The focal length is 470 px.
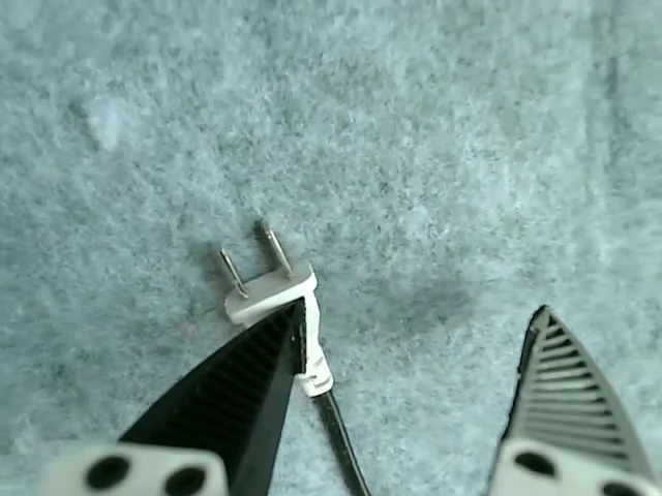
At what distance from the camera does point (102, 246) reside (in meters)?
0.114

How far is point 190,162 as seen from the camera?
107 mm

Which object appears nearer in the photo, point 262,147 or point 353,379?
point 262,147

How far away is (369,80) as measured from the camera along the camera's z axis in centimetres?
10.2

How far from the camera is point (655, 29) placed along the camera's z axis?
10.1cm

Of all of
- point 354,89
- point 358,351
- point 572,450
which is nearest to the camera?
point 572,450

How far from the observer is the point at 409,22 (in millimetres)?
98

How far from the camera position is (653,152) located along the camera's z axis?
112 millimetres

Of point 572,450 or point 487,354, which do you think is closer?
point 572,450

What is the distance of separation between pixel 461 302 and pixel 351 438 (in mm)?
54

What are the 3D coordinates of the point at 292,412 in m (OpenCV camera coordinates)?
(-0.011, 0.048, 0.136)

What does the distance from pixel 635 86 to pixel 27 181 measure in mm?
140

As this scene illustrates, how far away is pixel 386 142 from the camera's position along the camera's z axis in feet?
0.352

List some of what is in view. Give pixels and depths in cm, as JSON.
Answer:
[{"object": "two-prong plug", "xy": [271, 293], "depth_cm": 11.7}]

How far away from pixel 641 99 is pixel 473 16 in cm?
4.5

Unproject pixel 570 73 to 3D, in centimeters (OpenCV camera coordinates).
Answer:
(5.3, -3.9, 10.4)

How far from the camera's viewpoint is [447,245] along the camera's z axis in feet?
0.387

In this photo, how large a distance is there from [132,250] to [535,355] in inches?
3.79
